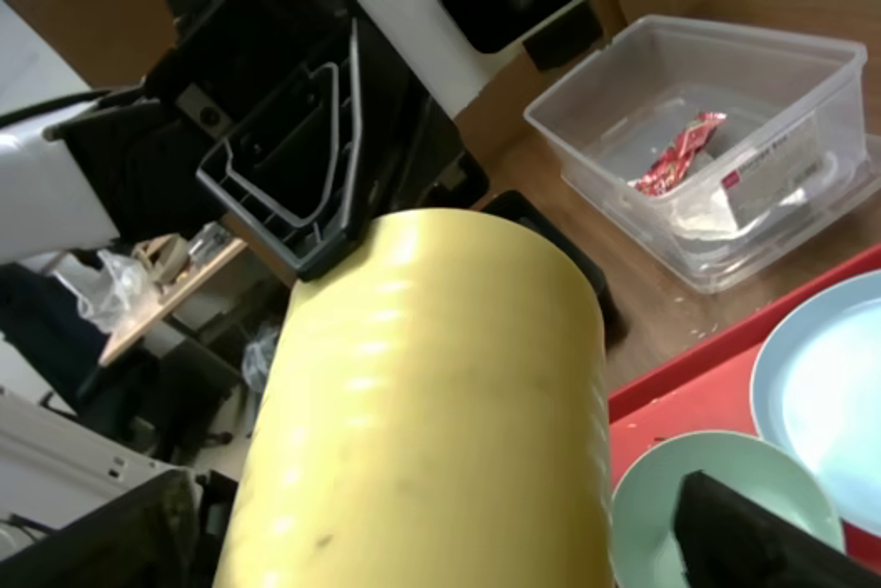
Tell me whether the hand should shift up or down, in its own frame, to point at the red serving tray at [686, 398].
down
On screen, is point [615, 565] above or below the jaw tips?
below
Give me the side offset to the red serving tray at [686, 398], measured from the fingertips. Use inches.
right by 7.3 inches
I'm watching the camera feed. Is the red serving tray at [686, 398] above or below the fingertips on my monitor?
above
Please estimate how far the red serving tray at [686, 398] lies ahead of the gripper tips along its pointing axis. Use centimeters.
26.3 centimeters
